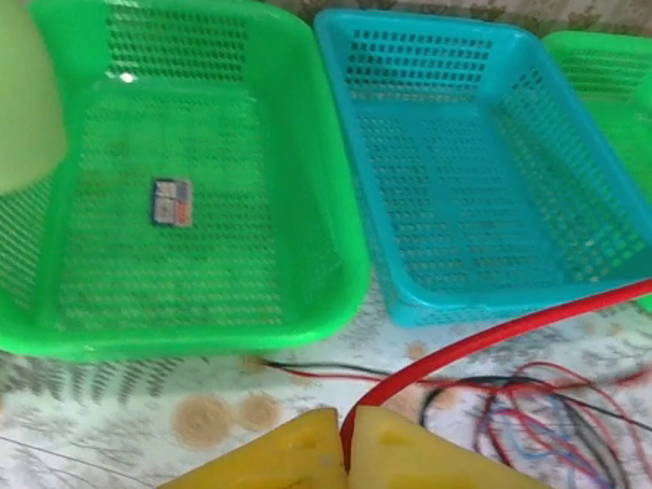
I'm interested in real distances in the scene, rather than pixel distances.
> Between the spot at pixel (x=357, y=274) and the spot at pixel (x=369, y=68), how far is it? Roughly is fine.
About 32 centimetres.
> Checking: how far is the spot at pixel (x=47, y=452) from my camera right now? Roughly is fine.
About 38 centimetres.
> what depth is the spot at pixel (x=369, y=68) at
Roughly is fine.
About 63 centimetres.
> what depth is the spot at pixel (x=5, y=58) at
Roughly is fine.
About 25 centimetres.
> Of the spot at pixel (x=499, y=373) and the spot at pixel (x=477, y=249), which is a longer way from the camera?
The spot at pixel (x=477, y=249).
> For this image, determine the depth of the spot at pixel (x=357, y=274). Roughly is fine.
About 40 centimetres.
